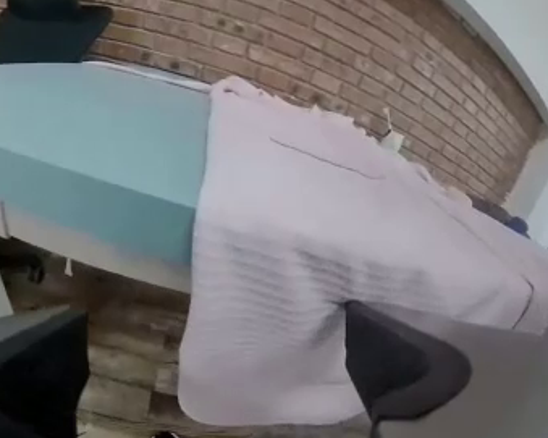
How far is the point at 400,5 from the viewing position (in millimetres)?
697

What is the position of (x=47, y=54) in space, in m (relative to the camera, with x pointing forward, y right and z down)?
(0.369, -0.565, -0.424)

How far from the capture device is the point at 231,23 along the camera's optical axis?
0.634 m

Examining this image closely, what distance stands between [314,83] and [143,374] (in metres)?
1.160

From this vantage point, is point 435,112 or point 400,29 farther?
point 435,112

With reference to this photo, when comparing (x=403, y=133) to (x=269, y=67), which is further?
(x=403, y=133)

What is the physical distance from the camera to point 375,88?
2.786 feet

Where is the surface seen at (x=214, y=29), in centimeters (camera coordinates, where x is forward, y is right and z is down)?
(63.2, -16.6, -60.8)

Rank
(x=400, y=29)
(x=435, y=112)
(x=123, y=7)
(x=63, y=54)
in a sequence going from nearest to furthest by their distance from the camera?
(x=63, y=54) → (x=123, y=7) → (x=400, y=29) → (x=435, y=112)

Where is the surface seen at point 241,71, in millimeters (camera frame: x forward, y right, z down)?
(725, -91, -491)

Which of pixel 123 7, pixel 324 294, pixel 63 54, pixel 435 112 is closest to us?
pixel 324 294

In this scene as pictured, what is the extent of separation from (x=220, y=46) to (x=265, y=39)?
153mm

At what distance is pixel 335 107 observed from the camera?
2.815ft

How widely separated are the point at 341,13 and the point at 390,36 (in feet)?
0.694

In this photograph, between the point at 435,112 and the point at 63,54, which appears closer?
the point at 63,54

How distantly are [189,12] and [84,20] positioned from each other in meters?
0.332

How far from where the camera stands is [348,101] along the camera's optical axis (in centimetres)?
85.4

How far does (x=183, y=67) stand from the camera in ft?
2.205

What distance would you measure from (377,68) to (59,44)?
1.044m

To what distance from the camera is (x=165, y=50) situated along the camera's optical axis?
62.9 cm

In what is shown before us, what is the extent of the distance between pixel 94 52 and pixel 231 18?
48.8cm

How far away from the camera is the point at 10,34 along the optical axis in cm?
33.1

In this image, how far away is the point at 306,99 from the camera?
0.820 m
